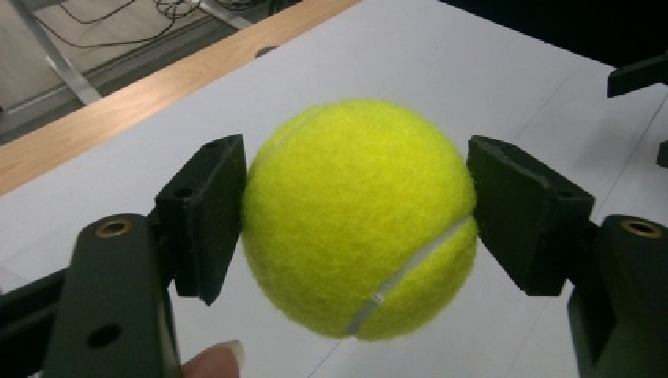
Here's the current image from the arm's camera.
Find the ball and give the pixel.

column 358, row 216

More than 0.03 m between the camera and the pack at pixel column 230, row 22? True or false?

No pack in view

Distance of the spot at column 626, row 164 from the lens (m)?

0.328

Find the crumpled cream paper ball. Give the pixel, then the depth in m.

Not visible

